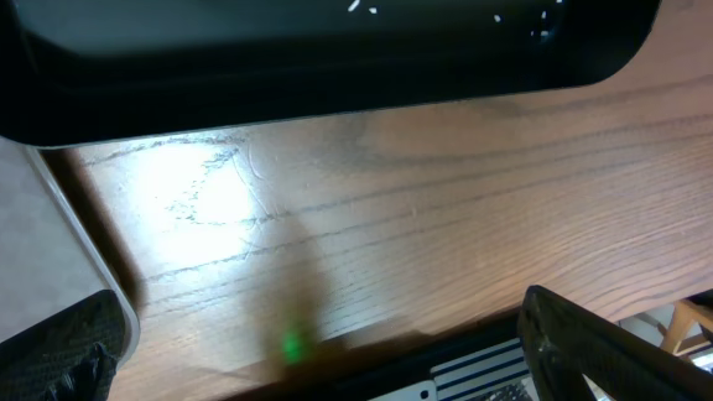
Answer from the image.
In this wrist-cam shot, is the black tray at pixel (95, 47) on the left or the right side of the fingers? left
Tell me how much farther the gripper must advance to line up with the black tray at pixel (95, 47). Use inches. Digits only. 4.1
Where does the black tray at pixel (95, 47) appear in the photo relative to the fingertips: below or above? above
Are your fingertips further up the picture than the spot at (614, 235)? no
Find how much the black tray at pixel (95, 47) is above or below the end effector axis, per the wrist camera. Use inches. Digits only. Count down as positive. -2.0
